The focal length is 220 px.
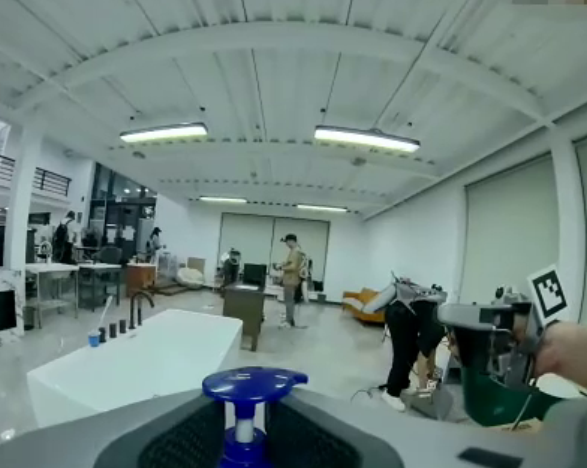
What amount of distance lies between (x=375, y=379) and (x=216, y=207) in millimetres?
4932

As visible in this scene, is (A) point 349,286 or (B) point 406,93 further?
(A) point 349,286

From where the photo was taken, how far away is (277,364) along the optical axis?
2274 millimetres

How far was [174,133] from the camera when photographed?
8.029ft

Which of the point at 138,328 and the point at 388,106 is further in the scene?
the point at 388,106

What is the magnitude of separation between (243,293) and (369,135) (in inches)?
88.55

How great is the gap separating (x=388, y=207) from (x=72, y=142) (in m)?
6.125

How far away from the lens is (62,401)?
1.327 feet

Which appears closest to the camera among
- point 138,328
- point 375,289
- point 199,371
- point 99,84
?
point 199,371

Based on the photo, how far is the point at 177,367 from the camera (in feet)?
2.889

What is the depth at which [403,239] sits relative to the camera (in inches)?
185.21

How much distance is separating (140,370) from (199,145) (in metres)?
3.395

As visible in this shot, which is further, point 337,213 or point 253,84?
point 337,213

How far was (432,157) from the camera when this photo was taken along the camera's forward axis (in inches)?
127.52

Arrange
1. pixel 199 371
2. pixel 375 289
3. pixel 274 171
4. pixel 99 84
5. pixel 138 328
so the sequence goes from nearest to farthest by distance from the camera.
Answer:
pixel 199 371
pixel 138 328
pixel 99 84
pixel 274 171
pixel 375 289

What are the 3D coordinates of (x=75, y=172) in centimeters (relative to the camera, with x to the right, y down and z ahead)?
(-566.2, -196.4, 435.5)

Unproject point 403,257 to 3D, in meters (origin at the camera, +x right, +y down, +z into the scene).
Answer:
(2.269, 0.436, 4.592)

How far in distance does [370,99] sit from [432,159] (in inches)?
63.12

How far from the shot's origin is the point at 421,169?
134.75 inches

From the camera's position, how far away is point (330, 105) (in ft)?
8.100

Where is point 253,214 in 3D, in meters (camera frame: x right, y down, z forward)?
(-0.963, -0.495, 5.571)

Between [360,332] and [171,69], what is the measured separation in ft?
15.660

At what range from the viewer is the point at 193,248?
17.541 ft
